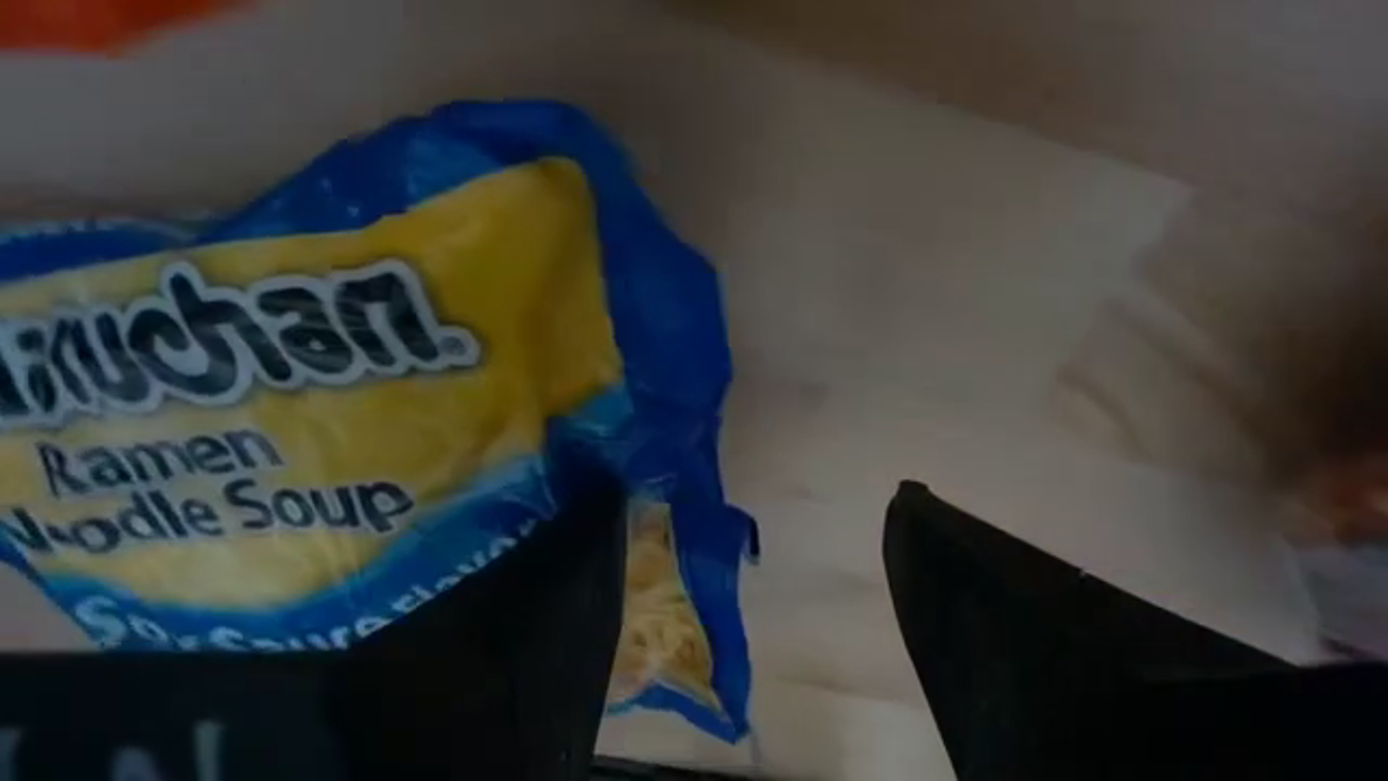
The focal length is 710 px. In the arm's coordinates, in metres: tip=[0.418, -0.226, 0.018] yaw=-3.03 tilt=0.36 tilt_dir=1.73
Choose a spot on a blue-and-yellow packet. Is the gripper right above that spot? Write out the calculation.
Blue-and-yellow packet: at (649, 469)
Spot straight below the gripper: (751, 413)
Offset right in the picture: about -0.018 m
Offset up in the picture: about 0.012 m (measured parallel to the ground, though from here the point appears below the landing spot)
Picture right, in the arm's axes = (cos(yaw), sin(yaw)) = (cos(-3.03), sin(-3.03)) = (-0.994, -0.111)
Picture up, in the arm's axes = (-sin(yaw), cos(yaw)) = (0.111, -0.994)
Move = offset right * picture right + offset up * picture up = -0.018 * (-0.994, -0.111) + 0.012 * (0.111, -0.994) = (0.019, -0.010) m
Goal = tip + move = (0.418, -0.226) + (0.019, -0.010) = (0.437, -0.236) m
Length of the move = sqrt(0.019^2 + (-0.010)^2) = 0.021 m
Lined up (within 0.02 m)? 0.021 >= 0.02, so no
